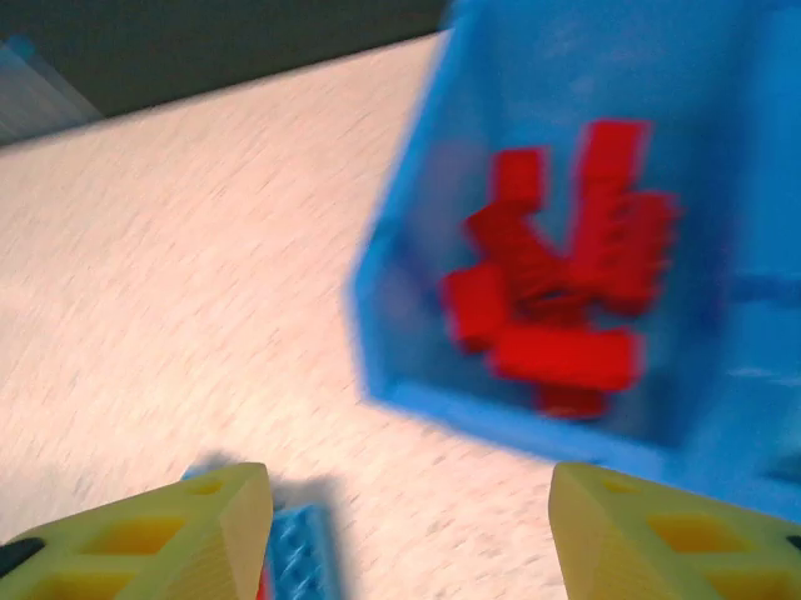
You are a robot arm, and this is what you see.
To center the tray @ (406, 225) on the gripper's axis, what sideways and vertical motion is required?
0.0 centimetres to the left and 0.5 centimetres up.
what's the forward distance to the tray @ (406, 225) from the fingertips along the gripper's pointing direction
Around 15.0 centimetres.
